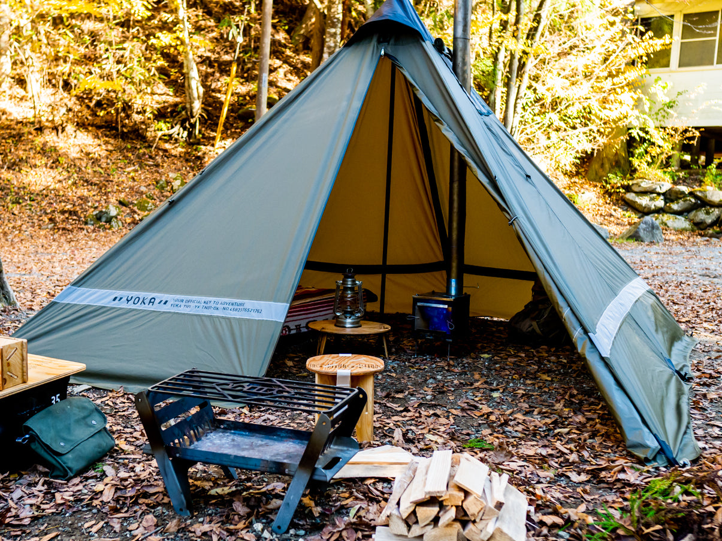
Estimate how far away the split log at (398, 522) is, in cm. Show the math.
Edge pixels: (393, 510), (407, 537)
Actual size ≈ 12.1 cm
Size in pixels = sqrt((407 - 393)^2 + (537 - 510)^2) = 30 px
Focal length ≈ 650 px
Depth = focal length * actual size / size in pixels = 650 * 12.1 / 30 = 262.2 cm
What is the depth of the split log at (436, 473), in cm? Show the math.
Edge pixels: (442, 450), (434, 496)
Actual size ≈ 18.8 cm
Size in pixels = sqrt((442 - 434)^2 + (496 - 450)^2) = 47 px
Depth = focal length * actual size / size in pixels = 650 * 18.8 / 47 = 260.0 cm
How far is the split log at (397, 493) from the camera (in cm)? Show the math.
Edge pixels: (416, 457), (377, 525)
Actual size ≈ 32.7 cm
Size in pixels = sqrt((416 - 377)^2 + (525 - 457)^2) = 78 px
Depth = focal length * actual size / size in pixels = 650 * 32.7 / 78 = 272.5 cm
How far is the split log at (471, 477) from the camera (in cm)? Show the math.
Edge pixels: (476, 459), (466, 490)
Actual size ≈ 13.1 cm
Size in pixels = sqrt((476 - 466)^2 + (490 - 459)^2) = 33 px
Depth = focal length * actual size / size in pixels = 650 * 13.1 / 33 = 258.0 cm
